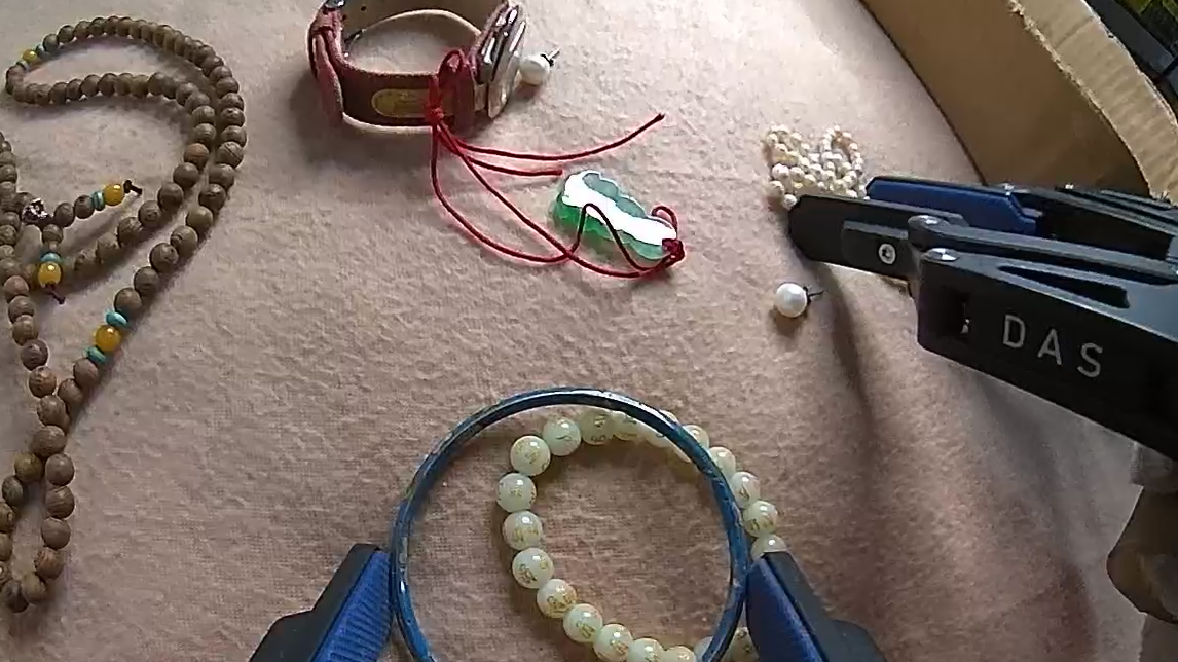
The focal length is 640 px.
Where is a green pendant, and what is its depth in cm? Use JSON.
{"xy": [588, 194], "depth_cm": 14.9}
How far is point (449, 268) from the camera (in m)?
0.138
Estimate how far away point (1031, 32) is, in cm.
14.7
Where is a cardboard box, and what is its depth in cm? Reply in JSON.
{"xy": [1044, 97], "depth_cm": 15.5}
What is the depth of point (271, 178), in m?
0.137
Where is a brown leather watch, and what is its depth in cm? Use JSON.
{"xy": [354, 93], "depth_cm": 13.5}
